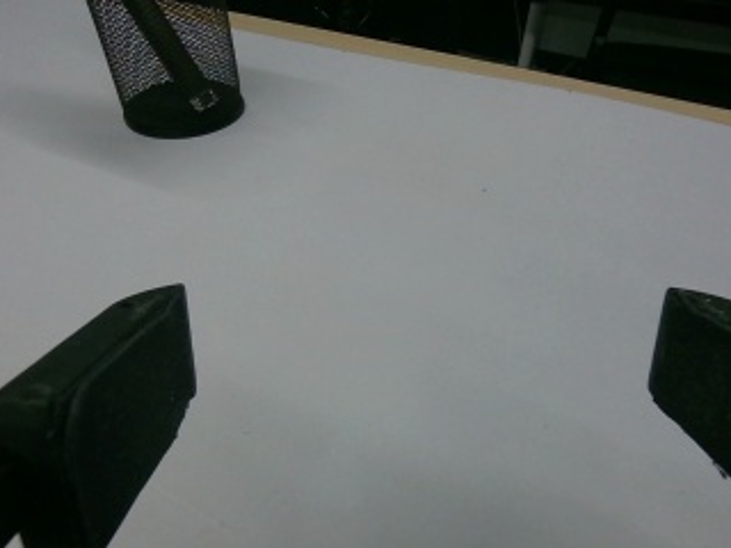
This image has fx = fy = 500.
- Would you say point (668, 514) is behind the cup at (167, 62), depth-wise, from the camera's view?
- No.
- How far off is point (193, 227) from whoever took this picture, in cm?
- Estimated at 26.1 centimeters.
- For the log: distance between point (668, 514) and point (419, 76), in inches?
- Just about 13.8 inches.
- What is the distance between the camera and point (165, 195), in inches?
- Somewhere near 11.1 inches.
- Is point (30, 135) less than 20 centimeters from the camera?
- No.
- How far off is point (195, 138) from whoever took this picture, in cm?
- It's roughly 33.1 centimeters from the lens.
